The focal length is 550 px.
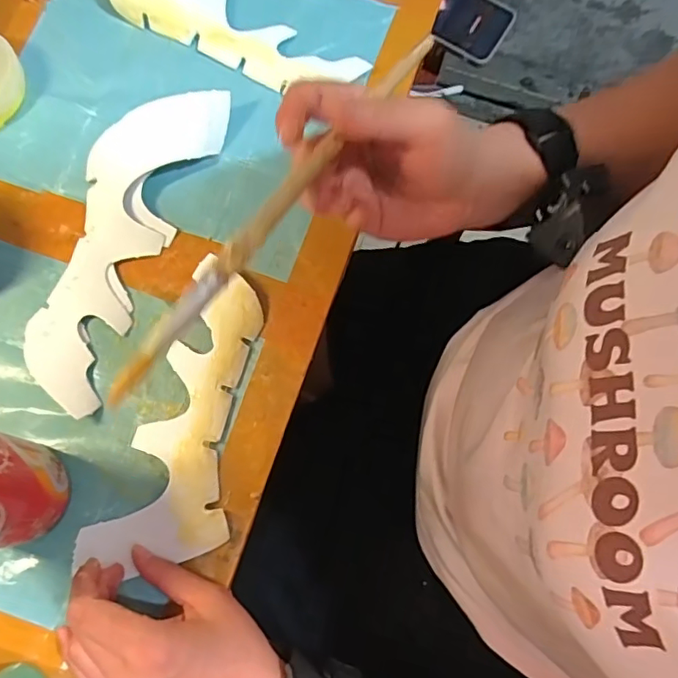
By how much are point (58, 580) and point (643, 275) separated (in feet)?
1.14

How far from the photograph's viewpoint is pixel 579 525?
9.37 inches

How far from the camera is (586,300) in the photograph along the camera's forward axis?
268mm

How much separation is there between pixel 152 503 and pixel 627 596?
0.25 meters

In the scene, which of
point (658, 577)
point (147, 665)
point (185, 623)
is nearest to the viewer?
point (658, 577)

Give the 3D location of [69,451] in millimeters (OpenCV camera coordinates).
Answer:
(-175, 73, 327)

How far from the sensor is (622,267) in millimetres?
260

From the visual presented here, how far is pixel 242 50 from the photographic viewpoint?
1.414 ft

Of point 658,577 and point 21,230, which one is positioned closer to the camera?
point 658,577

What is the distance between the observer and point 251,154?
41.0 cm

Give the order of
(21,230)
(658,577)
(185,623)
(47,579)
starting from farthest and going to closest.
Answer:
(21,230) → (47,579) → (185,623) → (658,577)

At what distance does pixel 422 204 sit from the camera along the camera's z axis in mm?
334

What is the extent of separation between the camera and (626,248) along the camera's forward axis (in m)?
0.26

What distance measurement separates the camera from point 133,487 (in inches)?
12.88

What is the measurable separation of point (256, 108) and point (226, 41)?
2.24 inches

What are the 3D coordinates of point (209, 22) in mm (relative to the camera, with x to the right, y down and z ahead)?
(-99, -229, 426)

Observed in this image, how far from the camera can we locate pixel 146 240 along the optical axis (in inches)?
14.68

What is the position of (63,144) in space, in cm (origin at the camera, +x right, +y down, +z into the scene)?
(-20.1, -13.9, 39.3)

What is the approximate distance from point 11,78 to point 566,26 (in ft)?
3.76

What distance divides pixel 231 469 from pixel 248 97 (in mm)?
273

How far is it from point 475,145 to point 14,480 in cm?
30.6

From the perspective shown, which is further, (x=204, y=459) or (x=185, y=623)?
(x=204, y=459)
